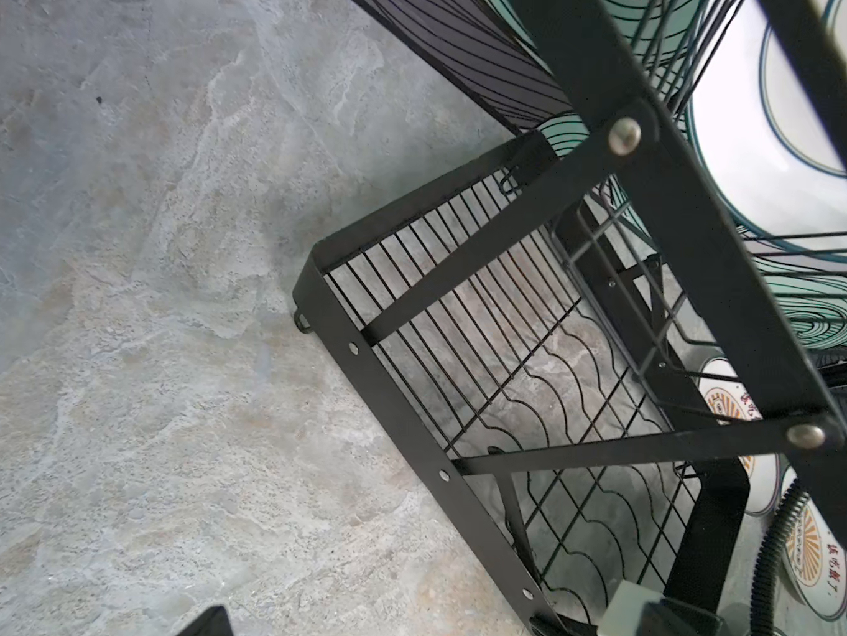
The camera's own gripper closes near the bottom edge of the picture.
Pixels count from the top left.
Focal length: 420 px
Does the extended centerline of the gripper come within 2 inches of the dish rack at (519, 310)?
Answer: No.
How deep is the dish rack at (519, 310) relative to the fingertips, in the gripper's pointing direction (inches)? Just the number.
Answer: 13
